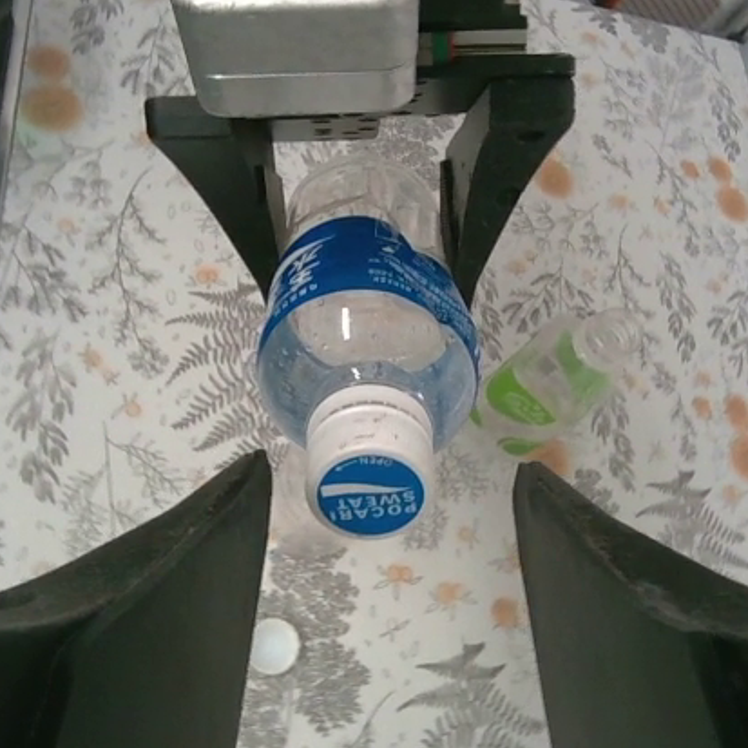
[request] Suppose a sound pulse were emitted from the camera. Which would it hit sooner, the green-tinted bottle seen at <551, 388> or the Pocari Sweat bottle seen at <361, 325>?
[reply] the Pocari Sweat bottle
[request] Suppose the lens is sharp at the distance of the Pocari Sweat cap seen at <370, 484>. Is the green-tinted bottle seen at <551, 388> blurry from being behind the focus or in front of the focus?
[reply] behind the focus
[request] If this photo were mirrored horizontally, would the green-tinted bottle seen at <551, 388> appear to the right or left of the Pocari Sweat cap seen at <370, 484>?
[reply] left
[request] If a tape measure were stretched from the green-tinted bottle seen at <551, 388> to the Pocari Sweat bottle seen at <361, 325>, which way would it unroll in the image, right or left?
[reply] left
